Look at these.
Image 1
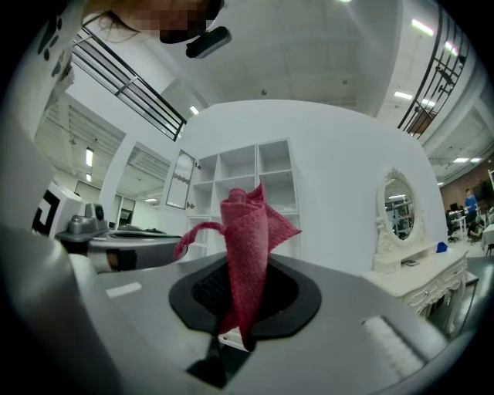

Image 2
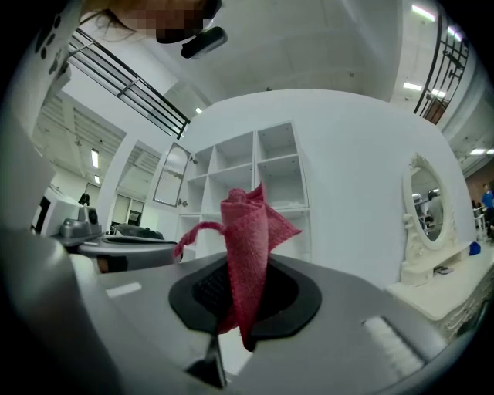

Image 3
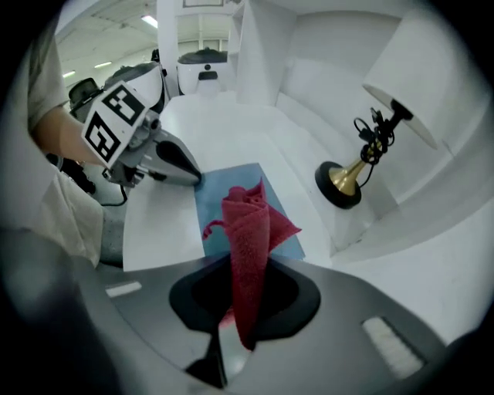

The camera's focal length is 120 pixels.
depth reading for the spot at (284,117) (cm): 44
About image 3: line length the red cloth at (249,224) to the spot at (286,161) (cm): 25
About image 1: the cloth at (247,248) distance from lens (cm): 8
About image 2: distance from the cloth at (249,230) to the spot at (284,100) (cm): 164
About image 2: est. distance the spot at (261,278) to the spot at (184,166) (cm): 113
